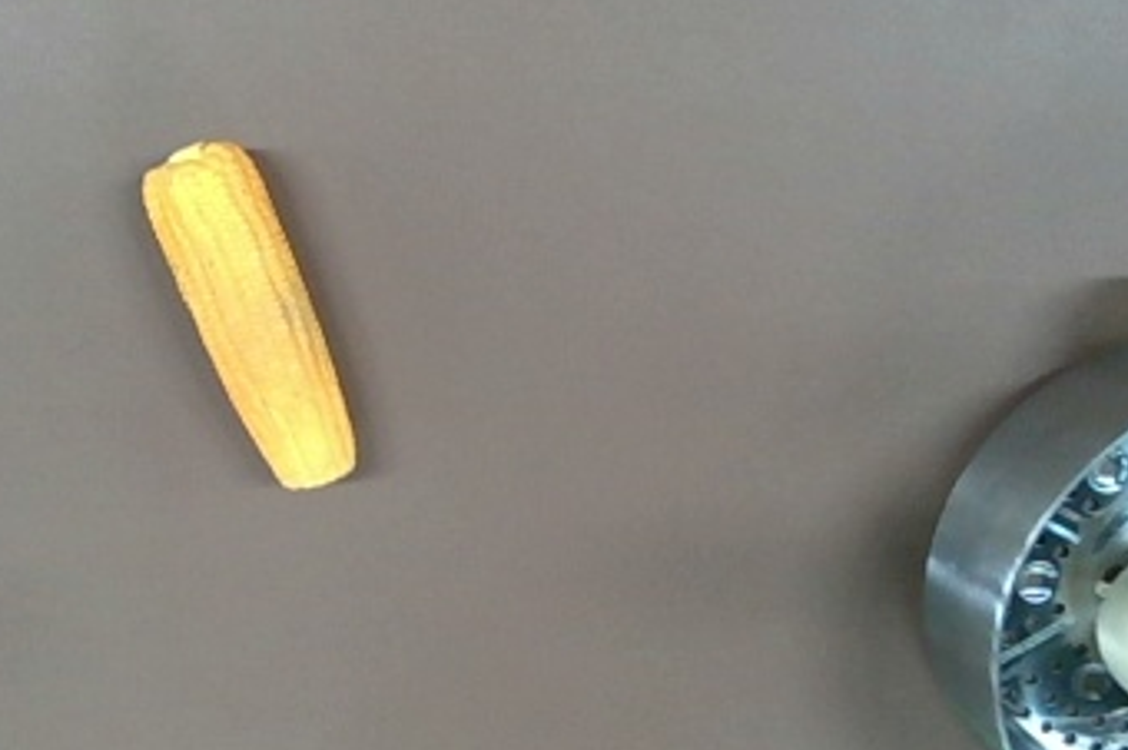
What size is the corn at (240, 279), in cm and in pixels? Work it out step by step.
Physical size ≈ 15.5 cm
Opposite edges: (182, 149), (331, 483)
Size in pixels = √((331 - 182)² + (483 - 149)²) = 366 px
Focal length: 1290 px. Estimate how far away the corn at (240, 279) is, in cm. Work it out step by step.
Distance from the camera = focal length · physical size / size in pixels = 1290 · 15.5 / 366 = 54.6 cm
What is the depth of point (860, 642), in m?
0.61
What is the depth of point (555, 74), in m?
0.56
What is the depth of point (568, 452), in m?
0.59
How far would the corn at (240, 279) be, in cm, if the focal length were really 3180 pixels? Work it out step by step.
Distance from the camera = focal length · physical size / size in pixels = 3180 · 15.5 / 366 = 134.7 cm
